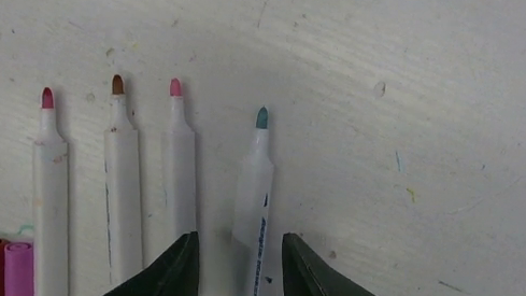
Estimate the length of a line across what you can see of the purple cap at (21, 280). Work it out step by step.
True size: about 1.1 cm
Edge pixels: (4, 280), (32, 280)
Apparent size = 32 - 4 = 28 px
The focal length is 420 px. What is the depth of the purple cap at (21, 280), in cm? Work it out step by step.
Depth = focal length * true size / apparent size = 420 * 1.1 / 28 = 16.5 cm
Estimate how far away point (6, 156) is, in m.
0.17
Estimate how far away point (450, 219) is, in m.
0.16
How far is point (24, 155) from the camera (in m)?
0.17
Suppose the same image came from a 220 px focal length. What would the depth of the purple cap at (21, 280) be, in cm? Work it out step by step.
Depth = focal length * true size / apparent size = 220 * 1.1 / 28 = 8.6 cm
